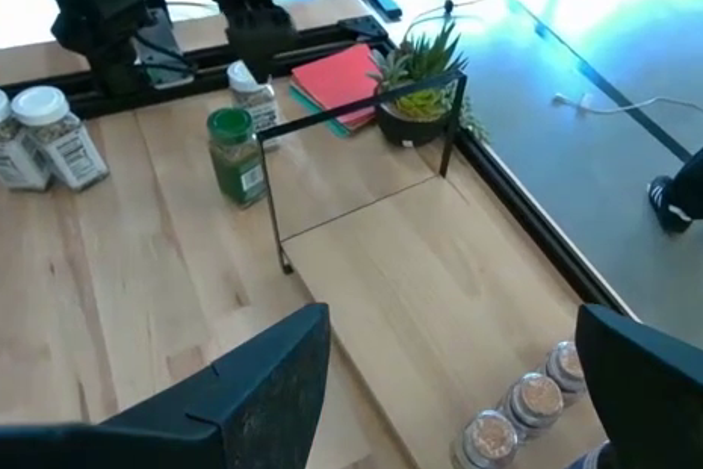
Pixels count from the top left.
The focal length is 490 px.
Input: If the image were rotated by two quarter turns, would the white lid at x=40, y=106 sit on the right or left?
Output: Right.
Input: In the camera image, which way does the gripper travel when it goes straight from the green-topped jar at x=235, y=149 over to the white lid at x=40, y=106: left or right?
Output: Left.
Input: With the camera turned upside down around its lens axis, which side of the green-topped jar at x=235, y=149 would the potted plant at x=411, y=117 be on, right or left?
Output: Left.
